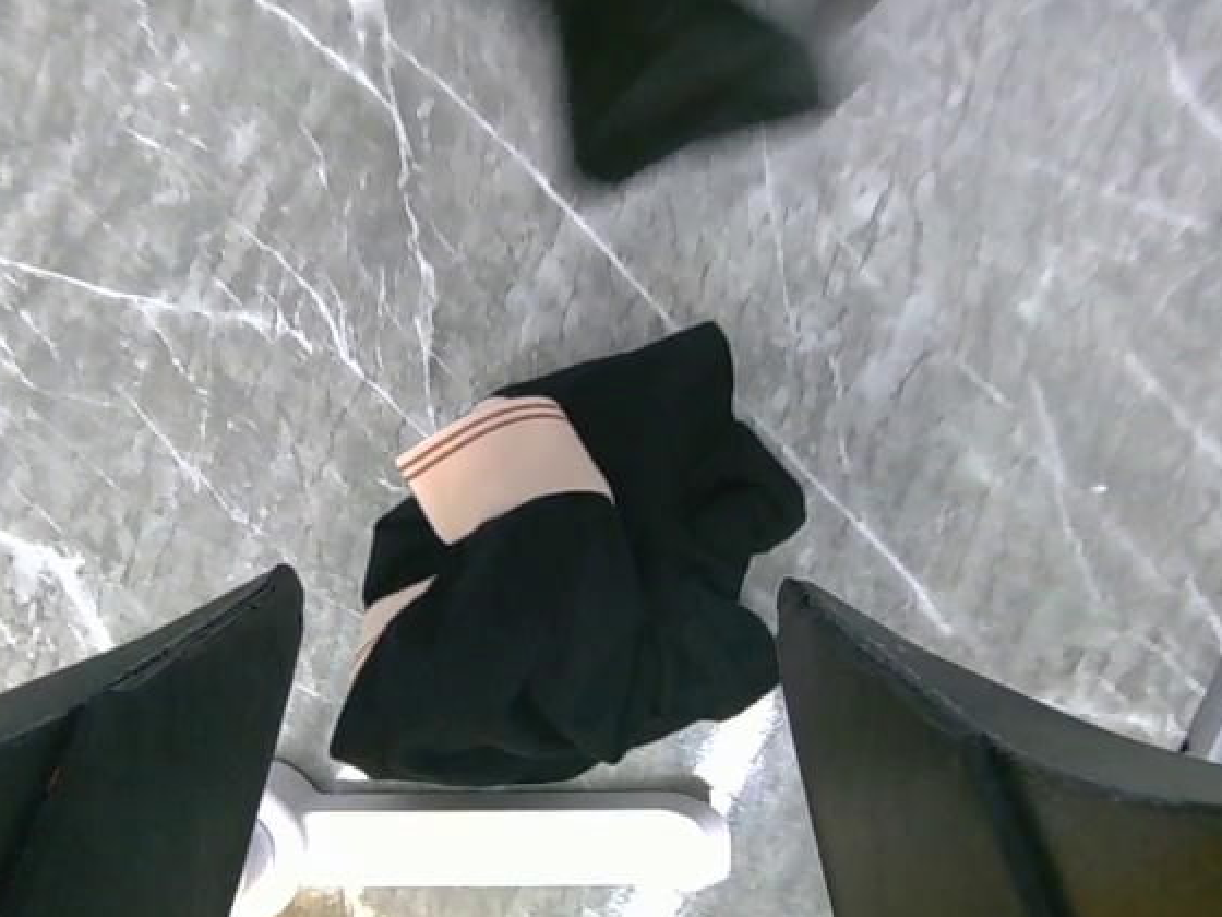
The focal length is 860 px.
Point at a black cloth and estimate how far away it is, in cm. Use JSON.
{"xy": [581, 627], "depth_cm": 27.6}
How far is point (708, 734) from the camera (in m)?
0.342
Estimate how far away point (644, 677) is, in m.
0.294
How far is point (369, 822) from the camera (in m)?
0.324
